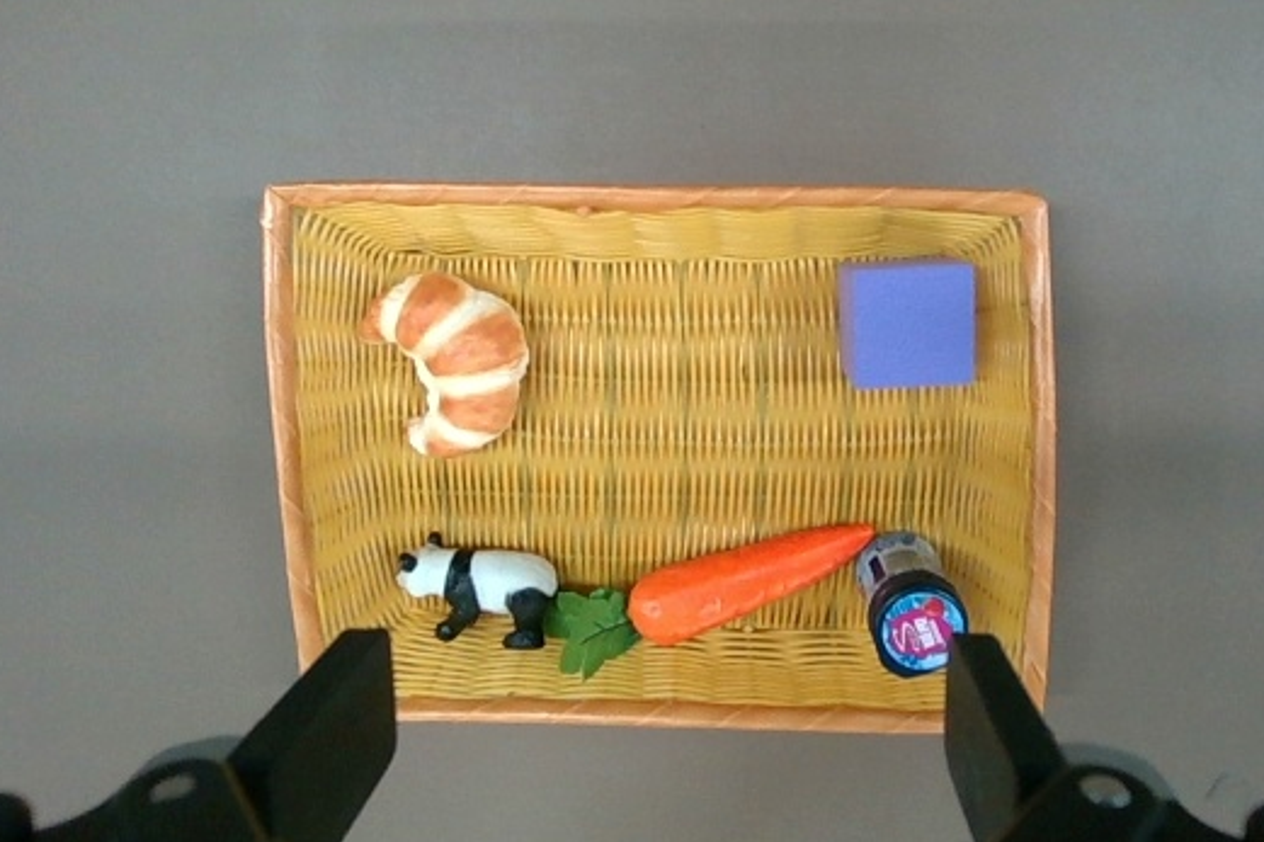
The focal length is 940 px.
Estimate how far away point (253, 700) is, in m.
0.566
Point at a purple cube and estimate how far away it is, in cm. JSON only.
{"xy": [906, 311], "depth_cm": 46.7}
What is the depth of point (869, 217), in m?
0.478
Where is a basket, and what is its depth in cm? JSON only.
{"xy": [690, 421], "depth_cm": 53.8}
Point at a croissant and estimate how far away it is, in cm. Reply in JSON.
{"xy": [459, 333], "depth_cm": 48.6}
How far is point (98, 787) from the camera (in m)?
0.573
